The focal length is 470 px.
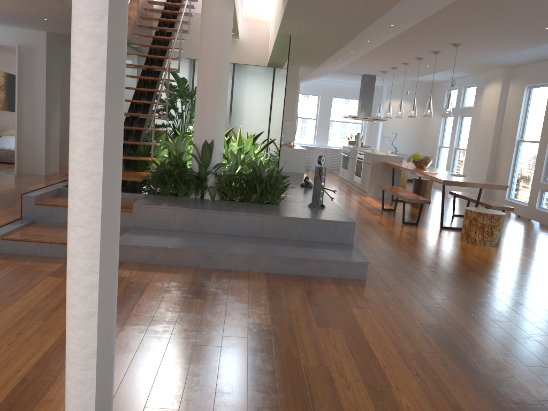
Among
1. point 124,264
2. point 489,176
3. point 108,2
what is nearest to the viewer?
point 108,2

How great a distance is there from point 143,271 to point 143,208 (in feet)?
2.86

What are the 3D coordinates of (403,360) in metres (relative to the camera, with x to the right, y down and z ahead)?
(0.71, 0.86, 2.62)

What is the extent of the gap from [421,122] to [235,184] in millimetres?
9682

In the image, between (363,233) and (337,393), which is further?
(363,233)

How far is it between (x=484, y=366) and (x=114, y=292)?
7.51 ft

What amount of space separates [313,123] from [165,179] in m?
9.33

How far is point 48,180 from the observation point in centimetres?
760

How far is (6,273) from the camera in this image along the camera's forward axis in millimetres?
3364

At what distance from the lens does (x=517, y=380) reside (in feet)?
8.27

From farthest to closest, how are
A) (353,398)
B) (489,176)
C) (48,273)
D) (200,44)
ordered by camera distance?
(489,176) → (200,44) → (48,273) → (353,398)

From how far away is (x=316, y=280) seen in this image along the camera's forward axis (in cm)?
385

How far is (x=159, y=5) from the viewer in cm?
794

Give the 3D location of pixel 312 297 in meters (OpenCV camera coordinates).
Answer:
(0.28, 0.67, 3.46)

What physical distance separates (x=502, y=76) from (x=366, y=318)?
7964 mm

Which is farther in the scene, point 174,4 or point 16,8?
point 174,4

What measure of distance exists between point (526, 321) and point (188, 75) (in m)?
7.36

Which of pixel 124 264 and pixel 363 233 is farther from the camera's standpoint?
pixel 363 233

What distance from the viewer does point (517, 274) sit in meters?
4.62

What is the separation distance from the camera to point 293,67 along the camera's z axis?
8.43m

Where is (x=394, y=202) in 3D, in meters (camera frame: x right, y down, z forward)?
(2.23, -0.06, 8.80)

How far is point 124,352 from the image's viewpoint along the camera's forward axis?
2420mm

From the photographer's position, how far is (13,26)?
7.51 m
